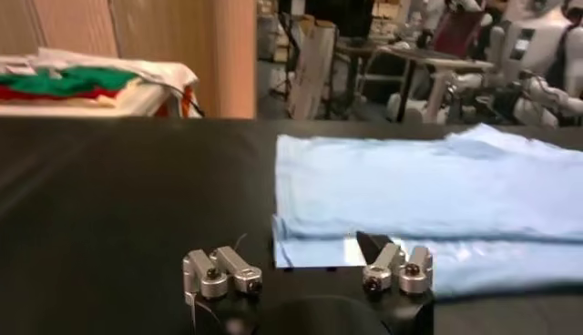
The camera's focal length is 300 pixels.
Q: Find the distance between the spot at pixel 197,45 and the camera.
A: 65.7 in.
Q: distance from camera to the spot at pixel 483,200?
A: 14.8 in.
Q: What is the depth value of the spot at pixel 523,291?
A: 10.0 in.
